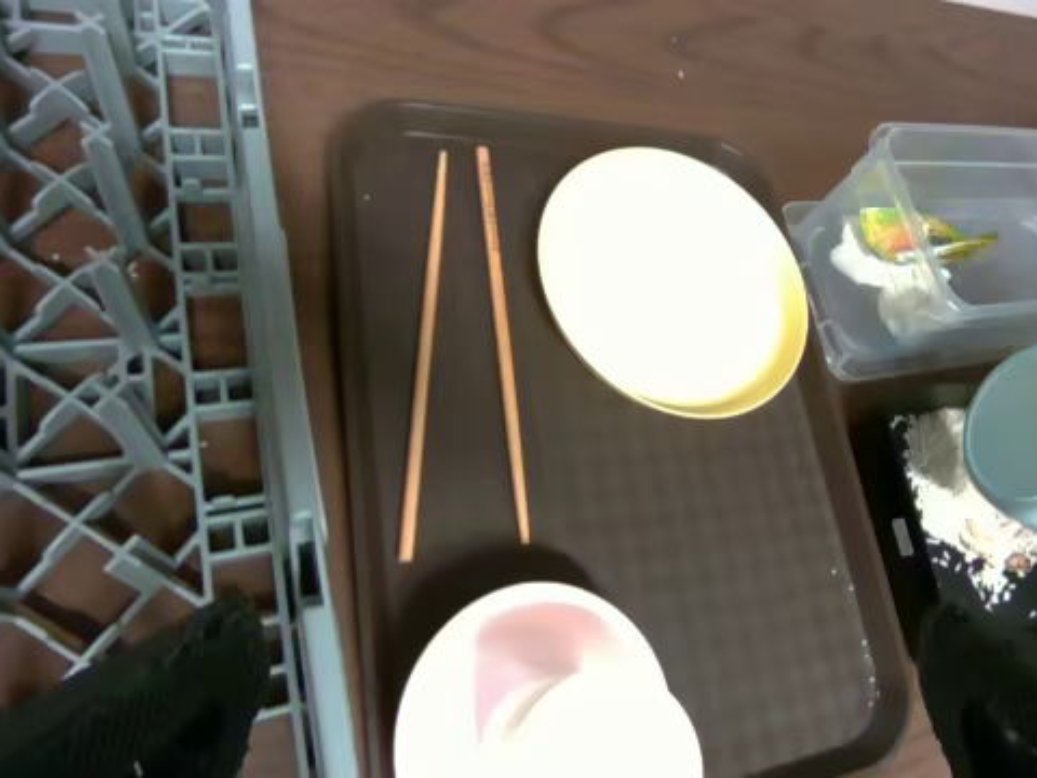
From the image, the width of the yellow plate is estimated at 19 centimetres.
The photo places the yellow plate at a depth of 45 centimetres.
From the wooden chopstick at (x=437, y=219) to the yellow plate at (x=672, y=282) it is 15 centimetres.
